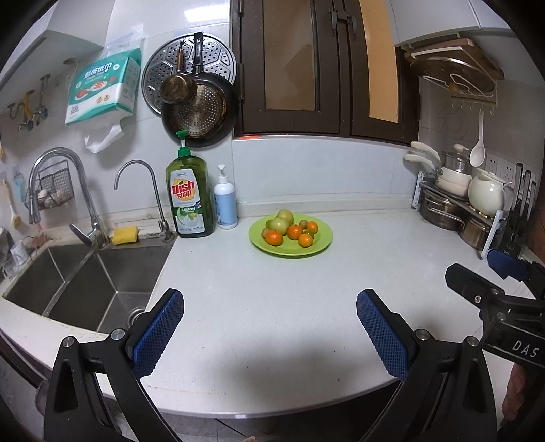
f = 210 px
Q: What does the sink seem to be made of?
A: The sink seems to be made of stainless steel.
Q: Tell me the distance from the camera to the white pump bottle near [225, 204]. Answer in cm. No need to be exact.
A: Around 57 cm
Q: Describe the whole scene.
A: A white kitchen counter holds a green plate of fruit and two pump bottles, with a metal sink and taps on the left. Pans hang on the wall beside dark cabinets, and pots and utensils sit on the right. Black gripper parts with blue pads reach in from the bottom and right edges.
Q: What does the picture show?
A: It shows a kitchen counter with a sink, bottles and a plate of fruit, with black and blue gripper parts in the foreground.
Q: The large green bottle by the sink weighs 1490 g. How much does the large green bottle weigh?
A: The large green bottle weighs 1490 g.
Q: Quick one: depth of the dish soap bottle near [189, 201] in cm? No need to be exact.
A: Around 51 cm
